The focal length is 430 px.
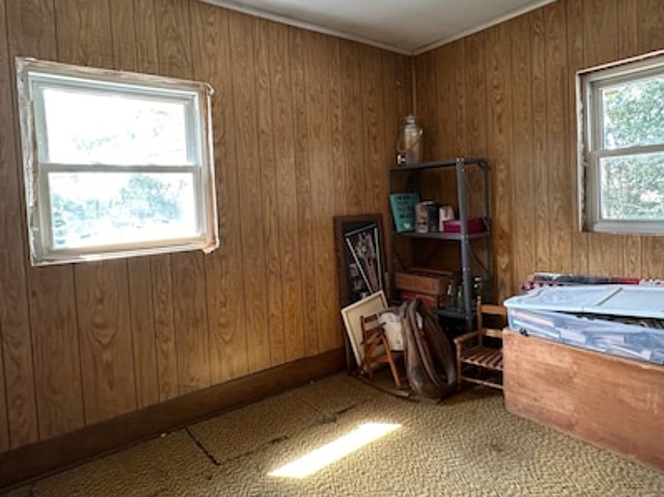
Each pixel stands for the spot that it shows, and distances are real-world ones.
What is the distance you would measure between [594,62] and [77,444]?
3.17 metres

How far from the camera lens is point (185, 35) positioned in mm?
2328

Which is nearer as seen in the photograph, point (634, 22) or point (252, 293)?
point (634, 22)

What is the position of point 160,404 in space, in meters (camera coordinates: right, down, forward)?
(-0.84, 0.78, 2.44)

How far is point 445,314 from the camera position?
2777mm

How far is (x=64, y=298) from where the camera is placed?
219 cm

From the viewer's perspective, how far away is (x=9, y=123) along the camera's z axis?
202 centimetres

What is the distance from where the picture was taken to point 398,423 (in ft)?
7.46

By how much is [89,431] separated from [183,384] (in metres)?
0.42

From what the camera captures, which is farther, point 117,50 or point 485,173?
point 485,173

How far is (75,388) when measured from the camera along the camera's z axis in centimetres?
225

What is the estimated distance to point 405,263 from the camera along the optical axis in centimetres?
323

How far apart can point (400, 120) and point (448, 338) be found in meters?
1.61

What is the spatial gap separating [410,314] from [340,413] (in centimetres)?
67

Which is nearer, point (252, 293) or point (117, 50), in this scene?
point (117, 50)

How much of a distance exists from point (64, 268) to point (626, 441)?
2611 millimetres

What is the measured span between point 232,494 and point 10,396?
3.43 feet

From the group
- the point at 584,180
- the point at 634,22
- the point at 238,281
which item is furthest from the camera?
the point at 238,281

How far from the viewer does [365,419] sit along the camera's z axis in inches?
92.5

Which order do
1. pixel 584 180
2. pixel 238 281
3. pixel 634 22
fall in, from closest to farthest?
pixel 634 22, pixel 584 180, pixel 238 281

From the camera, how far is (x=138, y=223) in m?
2.39

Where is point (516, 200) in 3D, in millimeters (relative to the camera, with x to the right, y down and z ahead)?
(1177, -307, 2528)

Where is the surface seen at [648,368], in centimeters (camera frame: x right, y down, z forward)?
(132, 50, 163)
